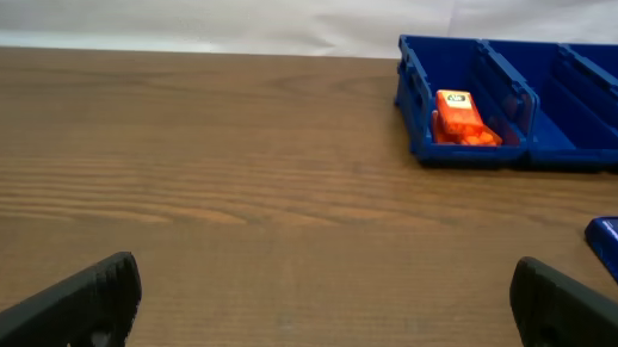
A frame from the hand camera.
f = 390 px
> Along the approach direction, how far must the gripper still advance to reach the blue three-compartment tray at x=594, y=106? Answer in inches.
12.5 in.
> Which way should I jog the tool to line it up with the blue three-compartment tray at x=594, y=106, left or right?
Right.
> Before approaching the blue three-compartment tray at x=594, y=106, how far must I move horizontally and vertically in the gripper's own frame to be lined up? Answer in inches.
10.5 in right / 2.9 in down.
